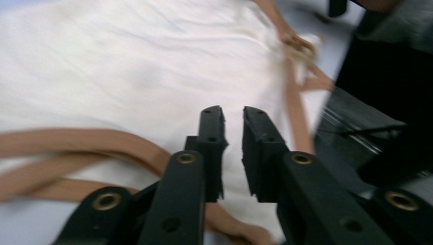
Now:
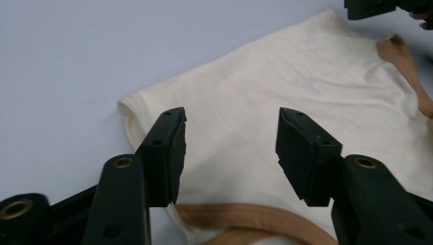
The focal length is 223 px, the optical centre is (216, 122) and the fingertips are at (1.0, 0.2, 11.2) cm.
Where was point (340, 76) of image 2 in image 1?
[207, 16]
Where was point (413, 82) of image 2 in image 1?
[273, 17]
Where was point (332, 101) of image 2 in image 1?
[194, 38]
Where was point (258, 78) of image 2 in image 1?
[113, 19]
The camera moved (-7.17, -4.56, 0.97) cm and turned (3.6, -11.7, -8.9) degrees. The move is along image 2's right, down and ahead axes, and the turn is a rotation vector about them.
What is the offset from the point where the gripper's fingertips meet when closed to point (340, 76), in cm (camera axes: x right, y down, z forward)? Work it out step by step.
Same point in image 1: (207, 16)
Lens distortion: small
Corrected for the turn = (207, 16) rotated by (-3.6, 11.7, 8.9) degrees = (268, 34)
Shift in x = 268 - 340 = -72 px
Pixels from centre = 268 - 216 = 52 px
Depth = (focal length · move right - pixels from centre · move ahead) / shift = (223 · (-7.17) - 52 · 0.97) / (-72) = (-1598.91 - 50.44) / (-72) = -1649.35 / (-72) = 22.9 cm
Right of the camera ≈ 12.9 cm
Down from the camera ≈ -4.8 cm
Offset = (right, down, depth) - fingertips = (12.9, -4.8, 22.9) - (1.0, 0.2, 11.2) = (11.9, -5.0, 11.7) cm
Would the fingertips close on that exact spot? no
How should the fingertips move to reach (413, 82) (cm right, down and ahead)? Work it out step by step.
Same point in image 1: (273, 17)
Lens distortion: small
Corrected for the turn = (273, 17) rotated by (-3.6, 11.7, 8.9) degrees = (338, 40)
Shift in x = 338 - 413 = -75 px
Pixels from centre = 338 - 216 = 122 px
Depth = (focal length · move right - pixels from centre · move ahead) / shift = (223 · (-7.17) - 122 · 0.97) / (-75) = (-1598.91 - 118.34) / (-75) = -1717.25 / (-75) = 22.9 cm
Right of the camera ≈ 20.5 cm
Down from the camera ≈ -4.2 cm
Offset = (right, down, depth) - fingertips = (20.5, -4.2, 22.9) - (1.0, 0.2, 11.2) = (19.5, -4.4, 11.7) cm
Would the fingertips close on that exact spot? no
